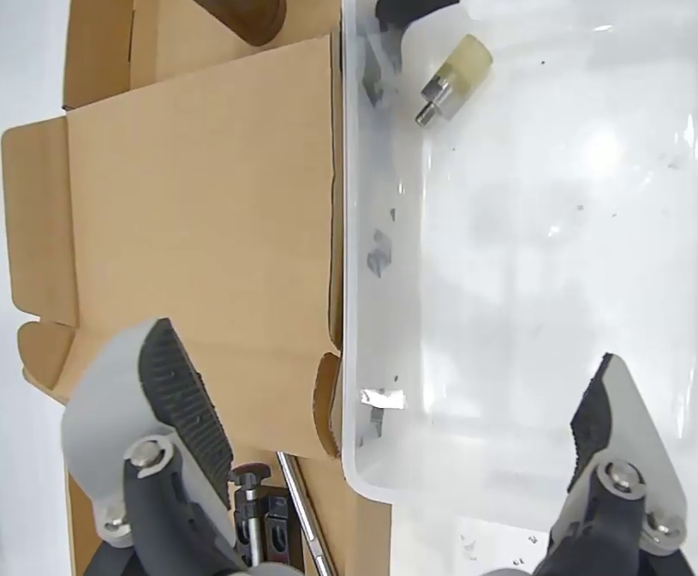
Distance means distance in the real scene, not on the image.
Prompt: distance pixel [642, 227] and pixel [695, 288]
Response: 4.7 cm

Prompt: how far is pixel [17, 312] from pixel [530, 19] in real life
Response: 229.9 cm

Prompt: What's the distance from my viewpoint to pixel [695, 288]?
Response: 22.2 cm

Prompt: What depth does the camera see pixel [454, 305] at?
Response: 28.7 cm

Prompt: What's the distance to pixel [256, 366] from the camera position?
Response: 30.3 cm

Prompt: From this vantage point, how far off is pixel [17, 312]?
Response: 188.9 cm

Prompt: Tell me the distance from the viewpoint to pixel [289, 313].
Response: 29.3 cm

